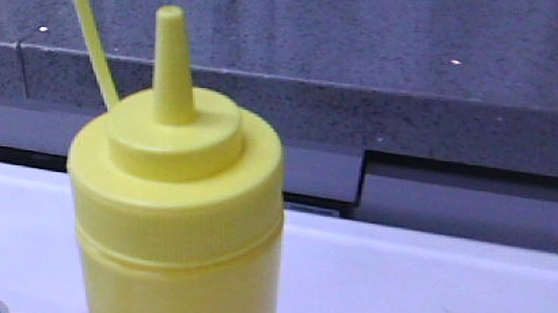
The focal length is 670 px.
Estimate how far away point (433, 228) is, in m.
0.432
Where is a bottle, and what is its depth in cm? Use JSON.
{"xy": [175, 174], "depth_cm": 16.9}
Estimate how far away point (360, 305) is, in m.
0.369
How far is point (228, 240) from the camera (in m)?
0.169
